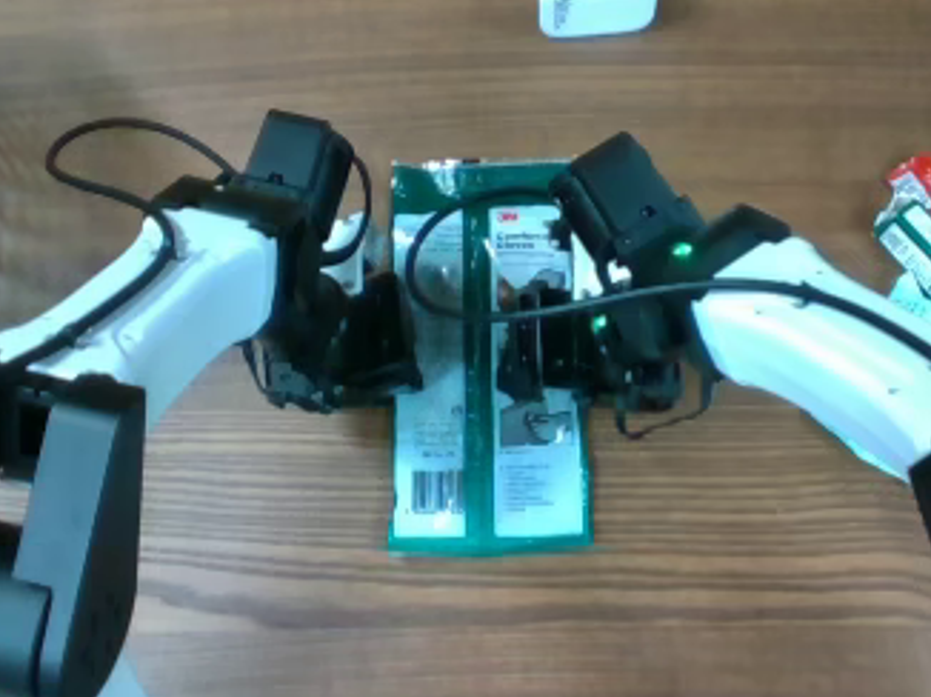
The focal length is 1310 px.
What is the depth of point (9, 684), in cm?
47.3
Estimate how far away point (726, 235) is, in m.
0.654
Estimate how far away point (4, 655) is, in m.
0.467
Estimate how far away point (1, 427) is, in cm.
50.3
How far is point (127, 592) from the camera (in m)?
0.508
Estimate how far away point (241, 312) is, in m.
0.631
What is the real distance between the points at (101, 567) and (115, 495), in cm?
2.7
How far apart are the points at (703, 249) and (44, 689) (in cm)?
36.4
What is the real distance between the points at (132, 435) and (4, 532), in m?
0.065
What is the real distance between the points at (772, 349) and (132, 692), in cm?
34.1
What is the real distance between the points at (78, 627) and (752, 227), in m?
0.368
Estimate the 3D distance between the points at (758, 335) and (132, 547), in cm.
28.8
